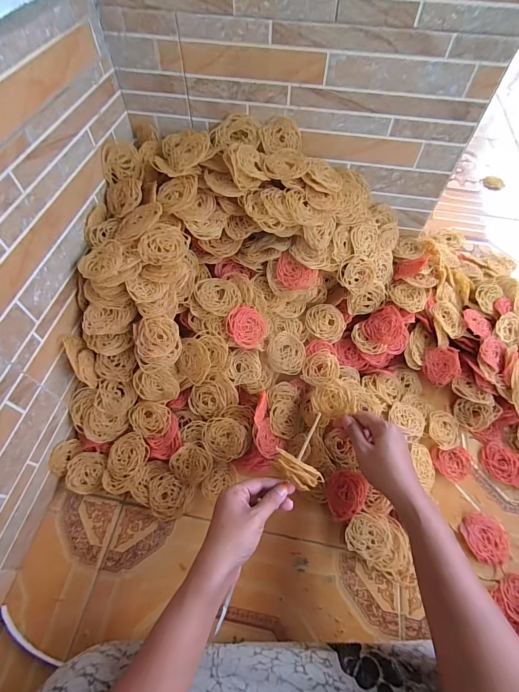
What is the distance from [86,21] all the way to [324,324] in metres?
0.497

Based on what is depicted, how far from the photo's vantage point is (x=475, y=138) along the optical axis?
3.420 ft

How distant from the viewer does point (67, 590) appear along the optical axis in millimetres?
425

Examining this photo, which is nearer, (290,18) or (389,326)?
(290,18)

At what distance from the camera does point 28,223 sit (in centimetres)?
35.5

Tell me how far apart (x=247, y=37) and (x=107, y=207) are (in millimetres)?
283

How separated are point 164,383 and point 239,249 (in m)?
0.231

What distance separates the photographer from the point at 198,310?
1.573ft

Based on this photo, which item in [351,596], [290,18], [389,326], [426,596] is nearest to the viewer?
[426,596]

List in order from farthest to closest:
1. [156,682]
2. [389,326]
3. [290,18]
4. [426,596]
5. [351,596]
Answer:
[389,326], [351,596], [290,18], [426,596], [156,682]

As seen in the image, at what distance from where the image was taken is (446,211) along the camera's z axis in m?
0.851

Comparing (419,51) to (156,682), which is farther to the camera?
(419,51)

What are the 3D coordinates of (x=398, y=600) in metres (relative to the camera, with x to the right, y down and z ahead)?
(0.180, 0.329, 0.424)

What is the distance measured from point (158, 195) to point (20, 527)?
1.546 feet

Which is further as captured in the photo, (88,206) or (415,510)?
(88,206)

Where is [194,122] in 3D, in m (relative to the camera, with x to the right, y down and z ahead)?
(-0.099, -0.343, 0.502)

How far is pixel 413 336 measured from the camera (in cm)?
55.2

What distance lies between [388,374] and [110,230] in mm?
488

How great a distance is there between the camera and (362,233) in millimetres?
521

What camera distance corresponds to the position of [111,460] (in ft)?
1.589

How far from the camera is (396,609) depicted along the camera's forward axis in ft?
1.374

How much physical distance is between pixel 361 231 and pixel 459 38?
233mm

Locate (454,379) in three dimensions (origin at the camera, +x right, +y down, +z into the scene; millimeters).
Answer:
(326, 56, 547)
